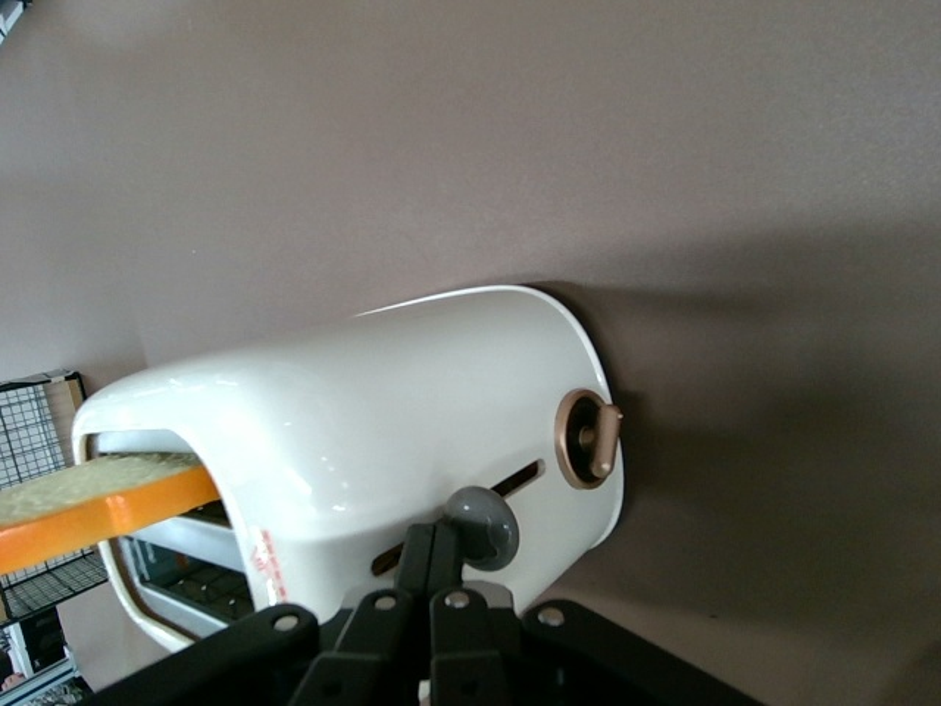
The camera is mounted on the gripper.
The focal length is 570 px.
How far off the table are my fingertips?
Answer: 134 millimeters
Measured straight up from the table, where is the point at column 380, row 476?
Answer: 138 millimeters
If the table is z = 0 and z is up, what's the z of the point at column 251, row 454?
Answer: 160 millimeters
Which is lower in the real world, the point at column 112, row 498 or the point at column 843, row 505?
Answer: the point at column 843, row 505
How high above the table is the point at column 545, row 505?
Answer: 73 millimeters
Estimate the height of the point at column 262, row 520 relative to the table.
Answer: 162 millimeters
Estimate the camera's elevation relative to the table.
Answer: 233 millimeters
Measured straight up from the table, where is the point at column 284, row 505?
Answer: 160 millimeters
